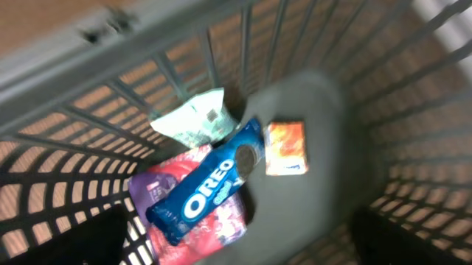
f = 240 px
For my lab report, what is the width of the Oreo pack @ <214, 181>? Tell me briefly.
5.4 cm, roughly.
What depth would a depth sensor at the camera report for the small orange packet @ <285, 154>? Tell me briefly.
Roughly 34.5 cm from the viewpoint.
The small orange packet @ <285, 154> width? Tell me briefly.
I'd say 5.7 cm.
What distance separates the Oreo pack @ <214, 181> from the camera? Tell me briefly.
Looks like 29.6 cm.
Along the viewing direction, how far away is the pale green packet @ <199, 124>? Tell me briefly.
The pale green packet @ <199, 124> sits about 27.1 cm away.
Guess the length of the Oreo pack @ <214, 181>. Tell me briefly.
Around 18.4 cm long.
